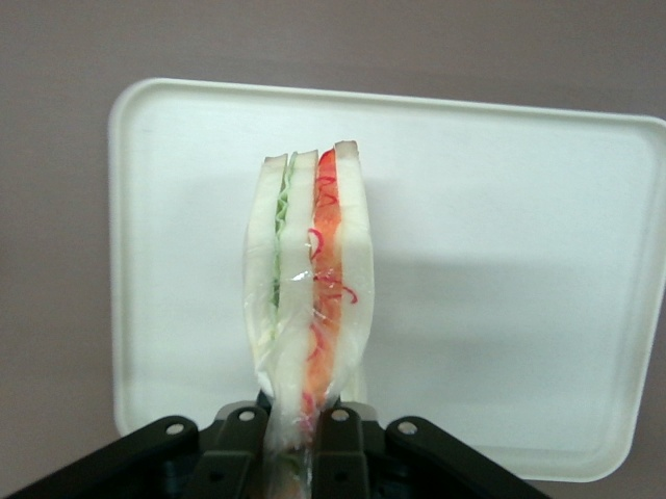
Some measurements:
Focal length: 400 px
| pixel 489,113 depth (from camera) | 270mm |
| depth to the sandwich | 132mm |
